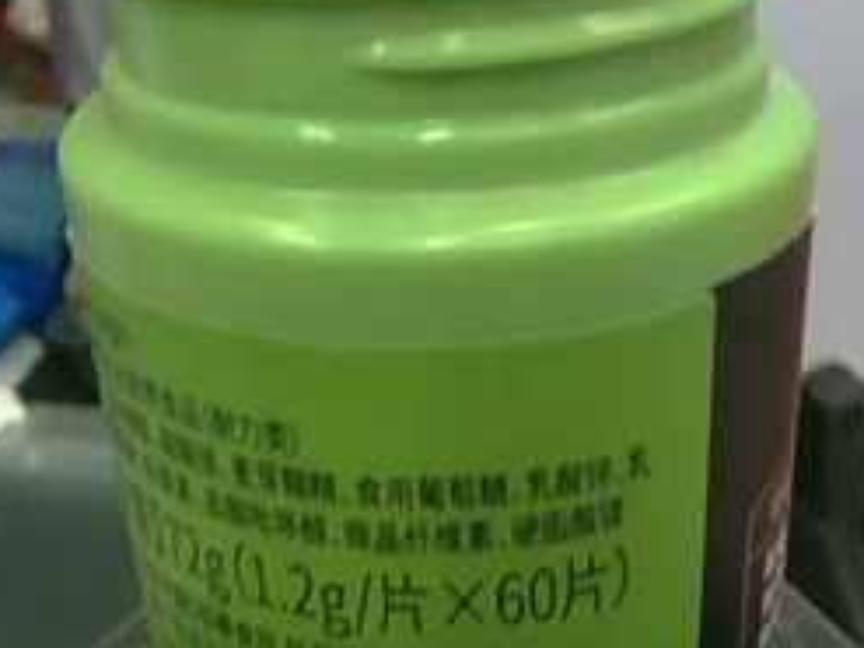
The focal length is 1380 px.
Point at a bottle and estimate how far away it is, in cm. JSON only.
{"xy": [442, 155], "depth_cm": 7.1}
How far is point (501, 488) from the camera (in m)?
0.078
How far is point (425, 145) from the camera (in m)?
0.071
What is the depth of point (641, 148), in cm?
7.4
